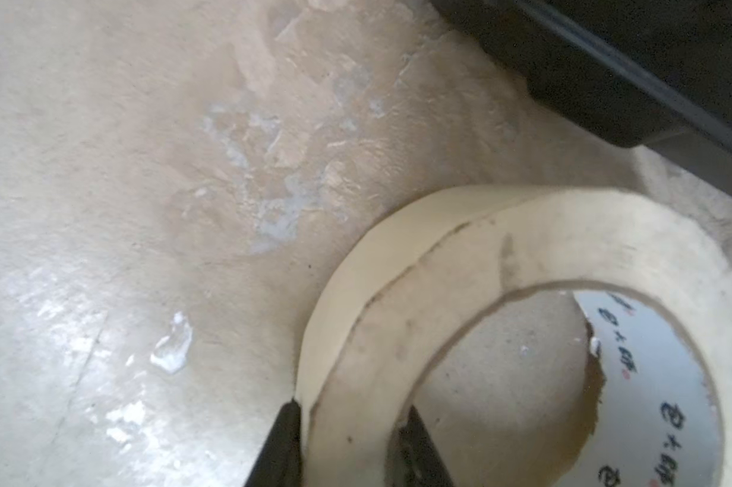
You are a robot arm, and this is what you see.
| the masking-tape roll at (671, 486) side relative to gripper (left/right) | right |
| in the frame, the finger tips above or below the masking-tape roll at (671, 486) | above |
